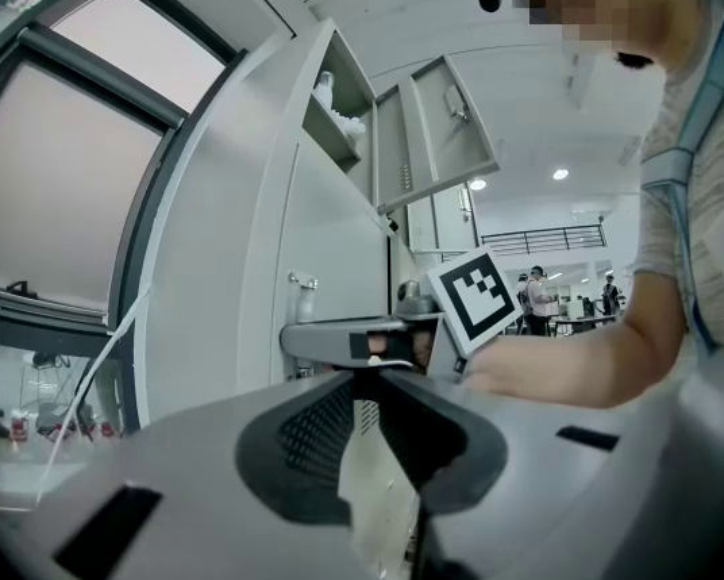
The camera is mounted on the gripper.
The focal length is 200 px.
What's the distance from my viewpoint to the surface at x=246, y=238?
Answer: 14.9 centimetres
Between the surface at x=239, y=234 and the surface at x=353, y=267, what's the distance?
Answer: 17.6 centimetres
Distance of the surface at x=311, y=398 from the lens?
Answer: 8.1 centimetres
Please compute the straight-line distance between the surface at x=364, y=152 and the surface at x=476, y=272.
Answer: 49.2 centimetres
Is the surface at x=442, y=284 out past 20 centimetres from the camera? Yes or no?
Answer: no
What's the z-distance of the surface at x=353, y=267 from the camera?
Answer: 30.3 centimetres
